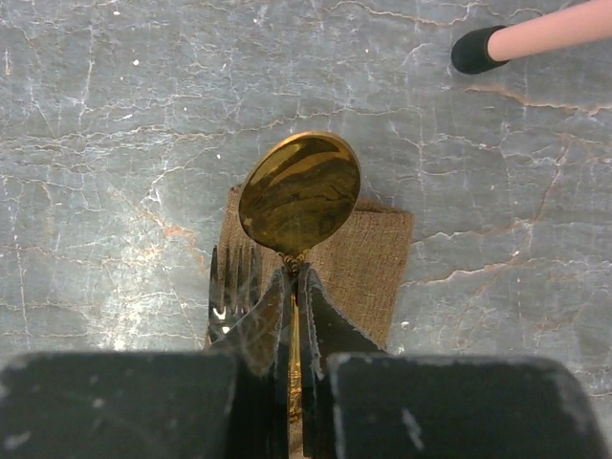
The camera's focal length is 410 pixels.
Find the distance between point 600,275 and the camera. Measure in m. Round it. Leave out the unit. 0.22
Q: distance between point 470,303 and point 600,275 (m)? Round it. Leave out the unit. 0.07
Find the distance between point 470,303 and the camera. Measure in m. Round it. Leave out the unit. 0.22
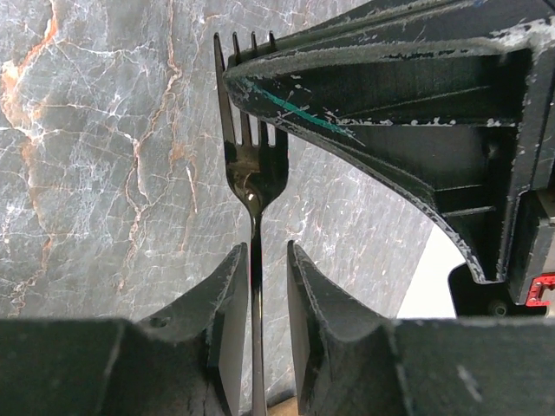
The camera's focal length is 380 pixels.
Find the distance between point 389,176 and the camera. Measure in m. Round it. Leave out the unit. 0.12
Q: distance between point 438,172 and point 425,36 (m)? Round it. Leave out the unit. 0.05
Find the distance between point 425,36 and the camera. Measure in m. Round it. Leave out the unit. 0.09
